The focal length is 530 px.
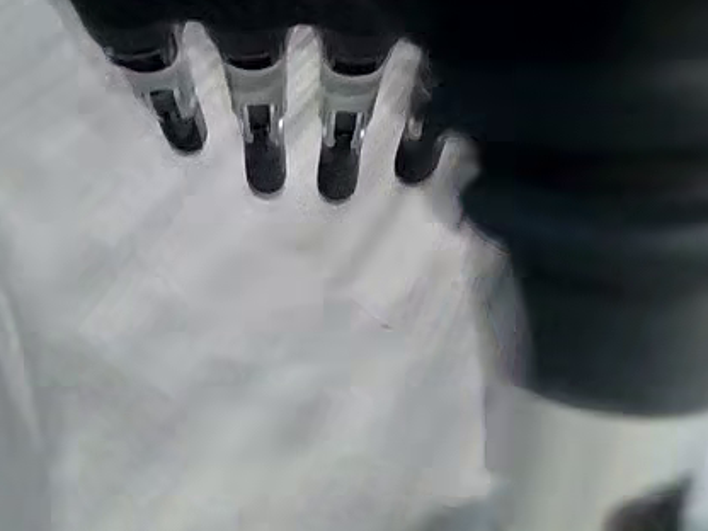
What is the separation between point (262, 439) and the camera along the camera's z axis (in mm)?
564

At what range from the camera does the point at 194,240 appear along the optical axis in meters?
0.582

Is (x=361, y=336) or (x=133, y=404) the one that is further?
(x=361, y=336)

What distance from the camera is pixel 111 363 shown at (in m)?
0.494

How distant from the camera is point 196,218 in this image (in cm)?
59.1

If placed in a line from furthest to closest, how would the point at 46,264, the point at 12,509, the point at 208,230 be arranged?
the point at 208,230 > the point at 46,264 > the point at 12,509

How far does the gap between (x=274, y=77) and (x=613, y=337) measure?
0.248ft

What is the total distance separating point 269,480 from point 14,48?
0.520 metres

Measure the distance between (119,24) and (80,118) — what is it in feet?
1.844

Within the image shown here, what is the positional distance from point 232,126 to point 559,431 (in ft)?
1.991

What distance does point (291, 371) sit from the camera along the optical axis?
2.003 ft

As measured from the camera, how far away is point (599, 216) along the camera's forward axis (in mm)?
64

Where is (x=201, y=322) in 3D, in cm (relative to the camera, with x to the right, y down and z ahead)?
(-16.5, 6.2, 55.9)

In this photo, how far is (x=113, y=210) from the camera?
53.6 centimetres

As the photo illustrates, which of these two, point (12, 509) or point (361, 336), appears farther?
point (361, 336)

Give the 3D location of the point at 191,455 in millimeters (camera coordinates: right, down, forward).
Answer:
(-163, 190, 514)

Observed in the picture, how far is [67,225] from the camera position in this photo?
0.505 metres

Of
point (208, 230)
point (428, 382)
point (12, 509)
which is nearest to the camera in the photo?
point (12, 509)

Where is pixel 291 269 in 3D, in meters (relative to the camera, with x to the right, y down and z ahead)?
(-0.077, 0.005, 0.650)

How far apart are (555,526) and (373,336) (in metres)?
0.558

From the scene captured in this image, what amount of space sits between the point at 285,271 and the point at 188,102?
53.0cm

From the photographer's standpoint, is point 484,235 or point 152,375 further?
point 152,375

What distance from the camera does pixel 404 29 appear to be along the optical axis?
0.190ft
